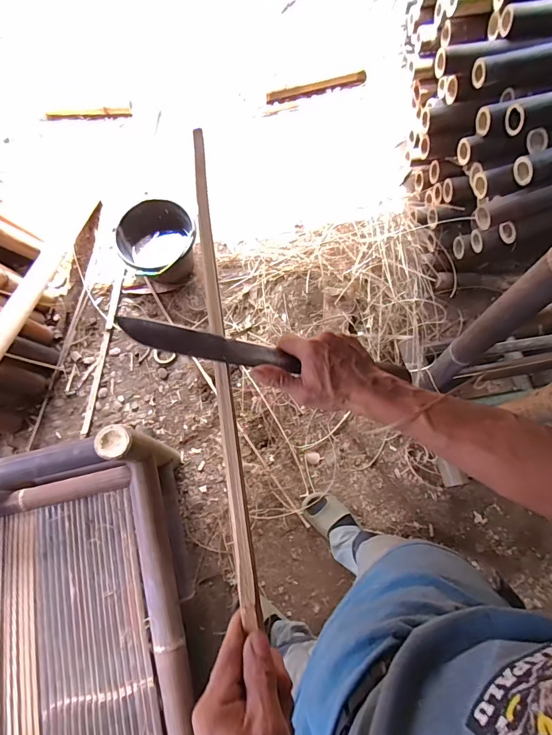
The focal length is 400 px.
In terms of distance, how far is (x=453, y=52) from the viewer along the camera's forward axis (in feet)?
4.222

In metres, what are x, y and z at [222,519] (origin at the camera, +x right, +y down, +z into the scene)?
(-0.172, 0.486, 1.283)

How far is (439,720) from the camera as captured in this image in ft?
0.977

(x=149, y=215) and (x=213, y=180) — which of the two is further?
(x=213, y=180)

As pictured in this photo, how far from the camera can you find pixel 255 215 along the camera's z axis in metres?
1.604

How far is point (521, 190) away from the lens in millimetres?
1118

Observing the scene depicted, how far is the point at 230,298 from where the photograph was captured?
1481 mm

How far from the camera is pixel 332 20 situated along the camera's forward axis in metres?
1.833

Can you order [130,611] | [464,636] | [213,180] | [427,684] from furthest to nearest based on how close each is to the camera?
[213,180] > [130,611] > [464,636] > [427,684]

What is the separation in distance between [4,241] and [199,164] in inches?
44.27

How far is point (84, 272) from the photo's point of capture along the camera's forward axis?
5.048 ft

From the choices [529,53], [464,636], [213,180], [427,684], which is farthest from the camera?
[213,180]

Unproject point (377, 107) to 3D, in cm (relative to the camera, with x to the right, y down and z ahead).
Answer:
(43.1, -110.2, 169.9)

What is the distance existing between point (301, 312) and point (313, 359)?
1078 millimetres

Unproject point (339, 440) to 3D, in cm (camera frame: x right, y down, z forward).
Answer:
(21.4, 24.7, 135.4)

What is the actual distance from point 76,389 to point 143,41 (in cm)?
164.4

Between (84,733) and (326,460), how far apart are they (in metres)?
0.891

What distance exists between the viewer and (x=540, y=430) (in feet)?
1.150

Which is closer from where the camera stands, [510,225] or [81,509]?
[81,509]

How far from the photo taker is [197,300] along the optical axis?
4.897ft

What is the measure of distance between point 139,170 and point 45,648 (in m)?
1.611

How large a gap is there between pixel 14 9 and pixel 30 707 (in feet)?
9.137

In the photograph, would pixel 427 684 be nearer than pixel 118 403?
Yes
